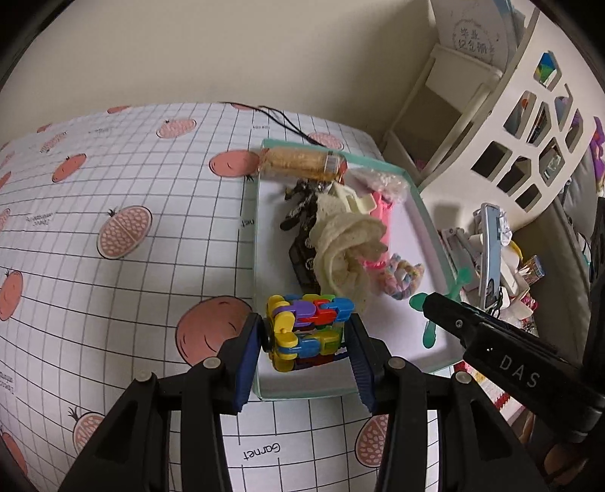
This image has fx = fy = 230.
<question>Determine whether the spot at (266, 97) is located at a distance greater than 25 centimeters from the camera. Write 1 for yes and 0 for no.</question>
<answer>1</answer>
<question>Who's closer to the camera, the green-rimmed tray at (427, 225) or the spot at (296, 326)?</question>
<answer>the spot at (296, 326)</answer>
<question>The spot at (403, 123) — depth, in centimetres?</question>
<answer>46.6 centimeters</answer>
